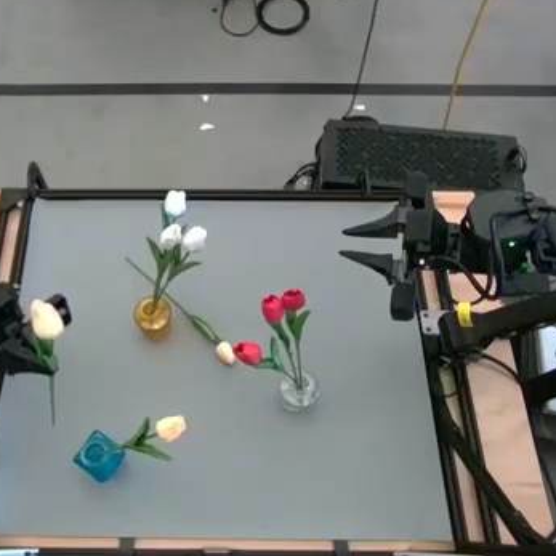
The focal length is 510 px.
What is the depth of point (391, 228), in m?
0.662
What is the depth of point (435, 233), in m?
0.585
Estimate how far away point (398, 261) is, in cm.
64.8
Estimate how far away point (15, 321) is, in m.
0.723
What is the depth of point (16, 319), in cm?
72.4
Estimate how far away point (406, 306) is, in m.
0.612
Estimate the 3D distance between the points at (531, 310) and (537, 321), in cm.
2.0
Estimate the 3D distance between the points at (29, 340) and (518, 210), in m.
0.616
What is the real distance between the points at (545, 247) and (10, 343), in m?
0.663
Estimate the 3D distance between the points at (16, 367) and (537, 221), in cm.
66.3
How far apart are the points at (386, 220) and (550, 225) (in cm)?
17.8
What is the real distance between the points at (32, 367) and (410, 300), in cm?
49.8
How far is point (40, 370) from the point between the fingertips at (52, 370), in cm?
1.7
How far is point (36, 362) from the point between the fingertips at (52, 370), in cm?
2.4
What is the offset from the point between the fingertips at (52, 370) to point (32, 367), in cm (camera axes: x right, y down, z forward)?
-2.9, -0.3, 0.9
